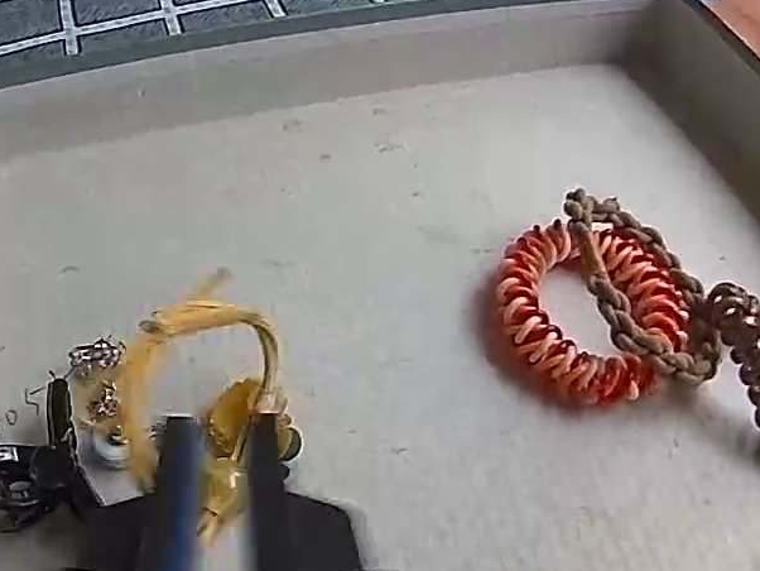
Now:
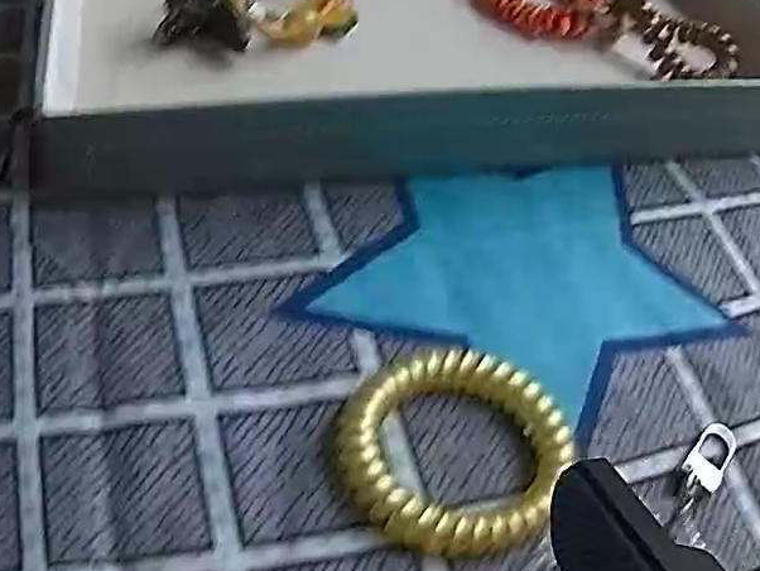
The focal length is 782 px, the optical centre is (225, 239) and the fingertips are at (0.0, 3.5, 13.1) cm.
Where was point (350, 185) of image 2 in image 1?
out of view
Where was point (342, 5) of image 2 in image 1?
[277, 419]
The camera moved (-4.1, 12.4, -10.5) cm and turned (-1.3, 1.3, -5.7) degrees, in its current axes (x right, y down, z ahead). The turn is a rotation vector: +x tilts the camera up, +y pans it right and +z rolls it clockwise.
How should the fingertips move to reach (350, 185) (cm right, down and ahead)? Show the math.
Match in image 1: out of view, so can't triangulate
Depth by eye ≈ 23.3 cm
Right of the camera = (x - centre x) * depth / focal length = (350 - 225) * 23.3 / 782 = 3.7 cm
Down from the camera = (y - centre y) * depth / focal length = (185 - 239) * 23.3 / 782 = -1.6 cm
From the fingertips = (right, down, depth) - fingertips = (3.7, -1.6, 23.3) - (0.0, 3.5, 13.1) = (3.7, -5.1, 10.2) cm
Between the fingers? no
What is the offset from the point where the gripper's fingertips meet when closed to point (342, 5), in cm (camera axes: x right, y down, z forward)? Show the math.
Match in image 1: (277, 419)
Lens distortion: small
Corrected for the turn = (277, 419) rotated by (1.3, -1.3, 5.7) degrees = (242, 404)
Parallax in y = 404 - 5 = 399 px
Pixels from centre = 404 - 239 = 165 px
Depth = (focal length * move down - pixels from centre * move ahead) / parallax = (782 * 12.4 - 165 * (-10.5)) / 399 = (9696.8 - (-1732.5)) / 399 = 11429.3 / 399 = 28.6 cm
Right of the camera ≈ 4.5 cm
Down from the camera ≈ -8.9 cm
From the fingertips = (right, down, depth) - fingertips = (4.5, -8.9, 28.6) - (0.0, 3.5, 13.1) = (4.5, -12.4, 15.5) cm
Between the fingers? no
